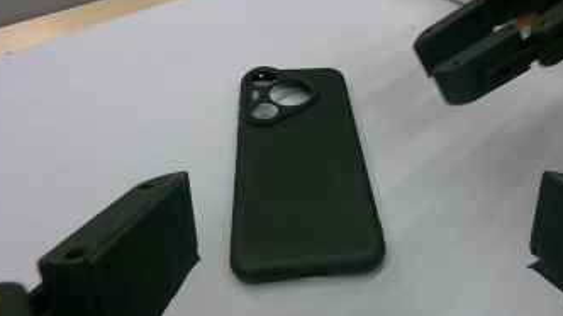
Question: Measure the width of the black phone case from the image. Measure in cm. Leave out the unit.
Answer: 7.7

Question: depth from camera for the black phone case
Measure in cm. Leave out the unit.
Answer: 19.6

